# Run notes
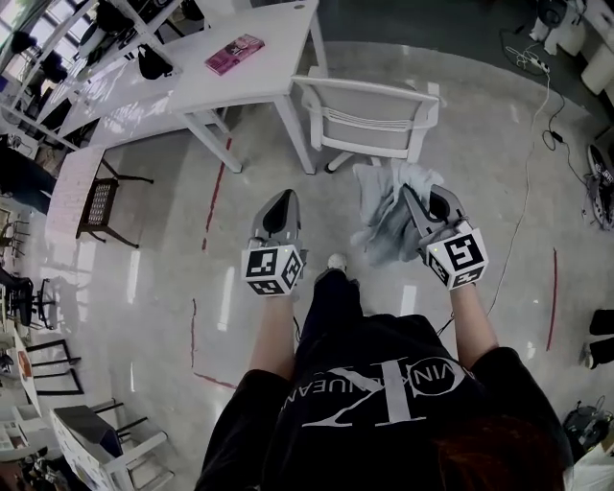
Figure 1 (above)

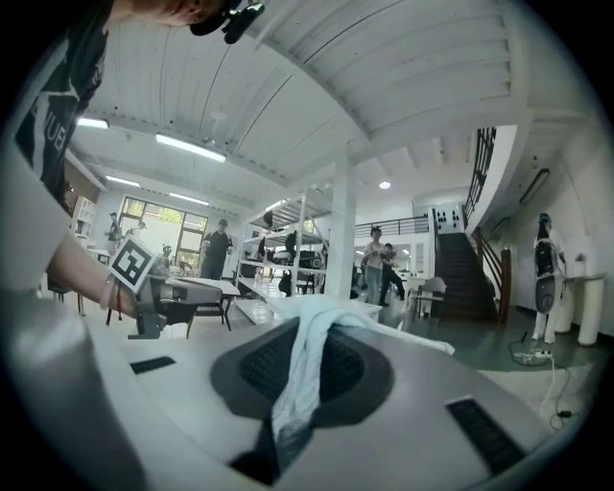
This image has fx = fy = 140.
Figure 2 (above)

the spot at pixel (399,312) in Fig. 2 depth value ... 2.70 m
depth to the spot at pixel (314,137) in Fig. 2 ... 1.82 m
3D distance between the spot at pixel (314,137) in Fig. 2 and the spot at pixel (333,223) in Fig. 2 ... 1.34 m
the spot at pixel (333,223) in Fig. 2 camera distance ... 1.77 m
